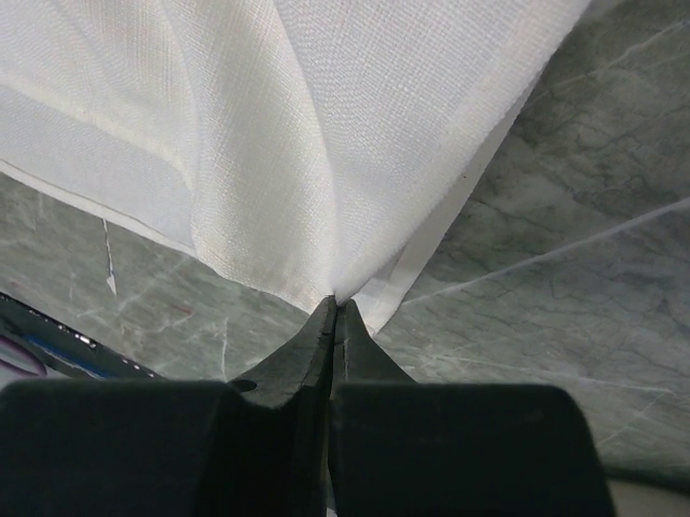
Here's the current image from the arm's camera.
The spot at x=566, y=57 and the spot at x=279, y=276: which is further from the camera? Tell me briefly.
Farther: the spot at x=279, y=276
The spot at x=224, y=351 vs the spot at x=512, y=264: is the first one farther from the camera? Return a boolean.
true
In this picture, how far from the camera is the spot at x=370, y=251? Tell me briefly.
Depth: 13.7 centimeters.
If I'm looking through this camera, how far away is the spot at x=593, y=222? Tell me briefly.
Depth: 12.8 centimeters.
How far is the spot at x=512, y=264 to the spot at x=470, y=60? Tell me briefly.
It comes to 7.6 centimeters.
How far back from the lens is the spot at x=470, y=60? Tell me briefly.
The depth is 9.9 centimeters.
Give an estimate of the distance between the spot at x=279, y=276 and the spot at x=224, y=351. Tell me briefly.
Straight line: 12.7 centimeters.
